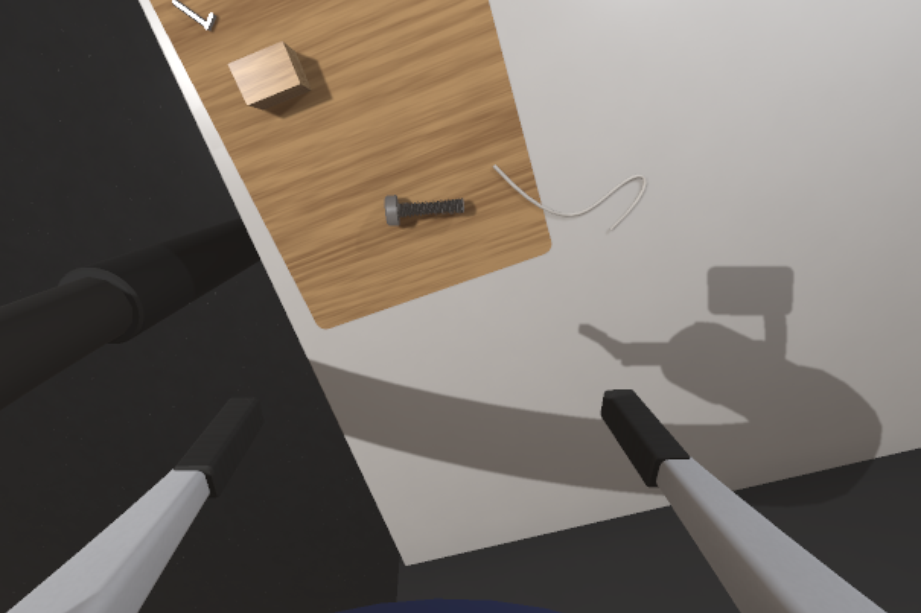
**Question:** in gripper frame, up/down to the block located at <270, 76>?
A: down: 5.2 inches
B: up: 5.2 inches
**Answer:** B: up: 5.2 inches

**Question:** What's the range from the camera to the hex key located at <195, 15>?
A: 61.6 inches
B: 5.8 inches
C: 28.0 inches
D: 12.7 inches
**Answer:** D: 12.7 inches

**Question:** Lateral offset direction of the hex key located at <195, 15> relative to the TCP: left or right?
A: right
B: left
**Answer:** B: left

**Question:** Before approaching the bolt located at <399, 210>, how far must I move horizontally and vertically to be lined up?
A: left: 1.2 inches and up: 0.6 inches
B: right: 1.2 inches and up: 0.6 inches
**Answer:** A: left: 1.2 inches and up: 0.6 inches

